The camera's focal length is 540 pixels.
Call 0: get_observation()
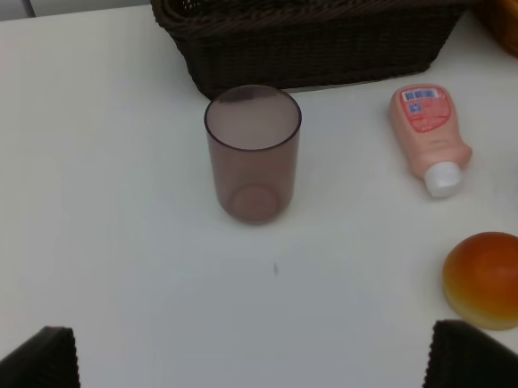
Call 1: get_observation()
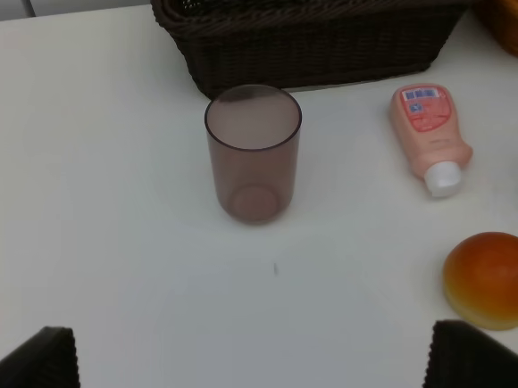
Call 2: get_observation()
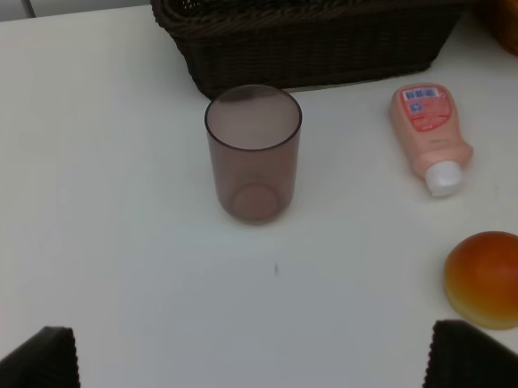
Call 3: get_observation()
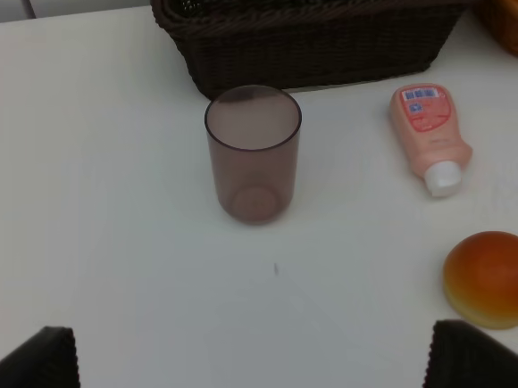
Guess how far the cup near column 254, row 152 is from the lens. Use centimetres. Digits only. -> 36
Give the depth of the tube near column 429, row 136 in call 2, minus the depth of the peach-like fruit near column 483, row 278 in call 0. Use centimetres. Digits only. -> 9
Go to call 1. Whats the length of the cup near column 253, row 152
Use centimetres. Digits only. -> 11
